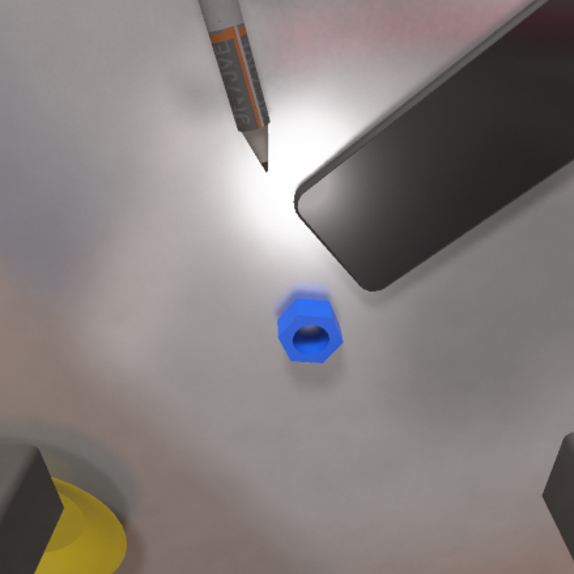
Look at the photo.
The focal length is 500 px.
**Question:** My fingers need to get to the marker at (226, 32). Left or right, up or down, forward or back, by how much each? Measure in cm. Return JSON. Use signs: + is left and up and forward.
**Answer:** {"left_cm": 2.8, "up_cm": 6.5, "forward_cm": 15.6}

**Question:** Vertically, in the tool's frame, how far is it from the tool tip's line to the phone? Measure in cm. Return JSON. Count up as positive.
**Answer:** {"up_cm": 1.8}

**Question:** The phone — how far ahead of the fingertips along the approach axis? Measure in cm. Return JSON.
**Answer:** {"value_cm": 16.8}

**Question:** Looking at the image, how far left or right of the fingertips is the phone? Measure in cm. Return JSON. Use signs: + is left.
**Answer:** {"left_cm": -7.9}

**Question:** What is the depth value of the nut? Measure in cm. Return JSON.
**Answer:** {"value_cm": 28.9}

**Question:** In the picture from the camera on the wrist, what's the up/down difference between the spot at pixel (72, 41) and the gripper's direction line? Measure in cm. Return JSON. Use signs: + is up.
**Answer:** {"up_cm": 6.1}

